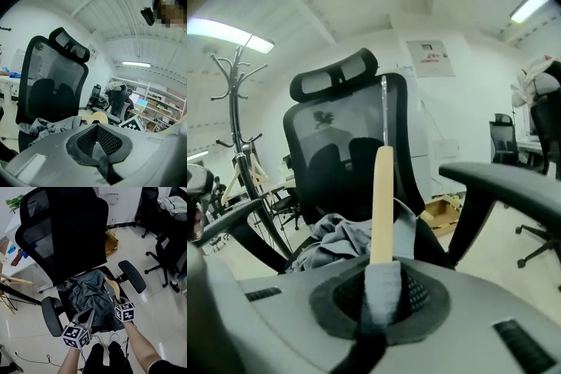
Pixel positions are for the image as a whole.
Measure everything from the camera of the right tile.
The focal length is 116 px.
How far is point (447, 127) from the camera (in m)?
1.114
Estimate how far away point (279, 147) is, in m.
1.584
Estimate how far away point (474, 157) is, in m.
1.193
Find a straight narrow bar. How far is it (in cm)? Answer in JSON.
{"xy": [382, 202], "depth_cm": 9.0}
